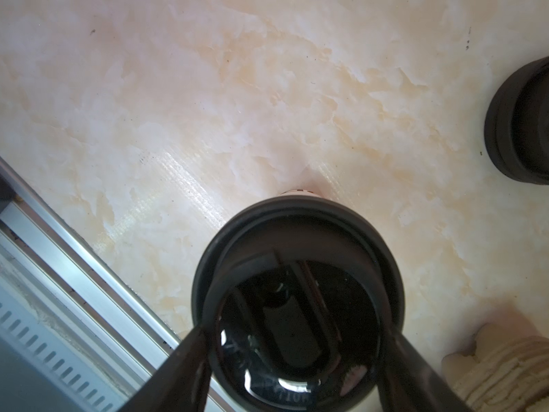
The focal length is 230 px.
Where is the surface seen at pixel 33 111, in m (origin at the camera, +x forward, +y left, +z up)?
(0.204, 0.198, 0.074)

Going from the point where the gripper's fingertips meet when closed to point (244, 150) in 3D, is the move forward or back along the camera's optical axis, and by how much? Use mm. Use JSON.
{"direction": "forward", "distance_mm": 98}

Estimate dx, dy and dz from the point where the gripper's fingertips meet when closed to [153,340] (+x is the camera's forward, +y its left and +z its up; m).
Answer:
(0.147, 0.125, -0.077)

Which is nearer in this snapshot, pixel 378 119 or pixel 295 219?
pixel 295 219

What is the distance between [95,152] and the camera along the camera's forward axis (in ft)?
0.678

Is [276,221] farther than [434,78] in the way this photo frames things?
No

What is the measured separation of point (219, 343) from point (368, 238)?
2.57 inches

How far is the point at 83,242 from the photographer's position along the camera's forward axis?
227 mm

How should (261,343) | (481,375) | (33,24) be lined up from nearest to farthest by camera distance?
1. (261,343)
2. (481,375)
3. (33,24)

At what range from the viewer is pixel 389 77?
170mm

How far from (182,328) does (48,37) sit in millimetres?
255

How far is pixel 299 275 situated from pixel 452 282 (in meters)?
0.201

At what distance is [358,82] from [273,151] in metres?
0.084

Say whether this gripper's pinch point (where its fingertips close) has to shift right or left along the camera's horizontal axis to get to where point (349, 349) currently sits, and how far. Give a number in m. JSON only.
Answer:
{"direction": "right", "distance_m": 0.021}

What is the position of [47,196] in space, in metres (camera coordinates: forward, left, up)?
(0.220, 0.199, 0.008)

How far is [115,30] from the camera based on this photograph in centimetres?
18.4

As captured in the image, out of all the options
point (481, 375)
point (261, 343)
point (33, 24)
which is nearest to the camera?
point (261, 343)

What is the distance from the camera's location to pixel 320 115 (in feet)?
0.595

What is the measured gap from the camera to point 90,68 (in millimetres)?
192

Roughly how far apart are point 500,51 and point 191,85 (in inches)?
9.46

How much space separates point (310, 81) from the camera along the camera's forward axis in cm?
17.7

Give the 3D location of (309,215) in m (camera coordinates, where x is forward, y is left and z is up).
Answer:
(0.088, -0.014, -0.003)

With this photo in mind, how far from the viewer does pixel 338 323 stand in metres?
0.083

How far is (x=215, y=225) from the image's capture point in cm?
21.1

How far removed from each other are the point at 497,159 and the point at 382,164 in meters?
0.089

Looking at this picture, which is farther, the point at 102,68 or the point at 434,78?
the point at 102,68

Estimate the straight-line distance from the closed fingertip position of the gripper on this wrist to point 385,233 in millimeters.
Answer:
138
